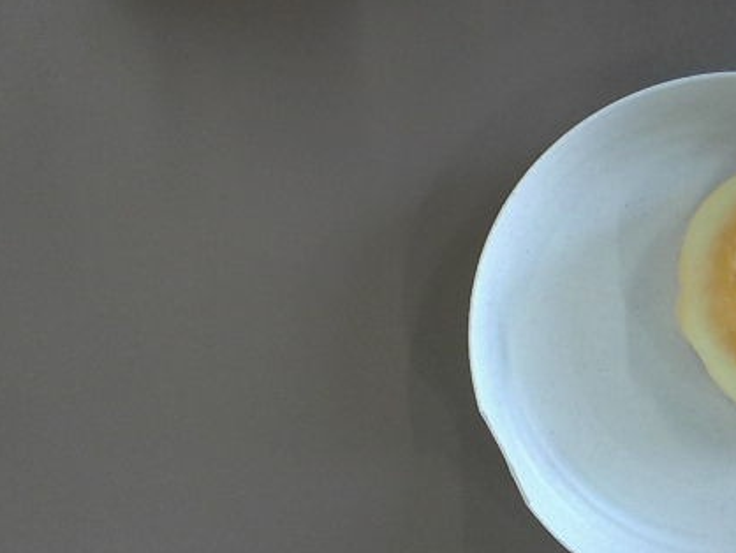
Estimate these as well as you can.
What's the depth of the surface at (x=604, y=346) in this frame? about 0.323 m
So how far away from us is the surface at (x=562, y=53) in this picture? about 0.331 m
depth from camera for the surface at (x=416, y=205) about 0.333 m
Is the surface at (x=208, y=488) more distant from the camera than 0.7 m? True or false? false
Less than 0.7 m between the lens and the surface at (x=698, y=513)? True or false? true
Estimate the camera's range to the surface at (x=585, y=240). about 0.324 m
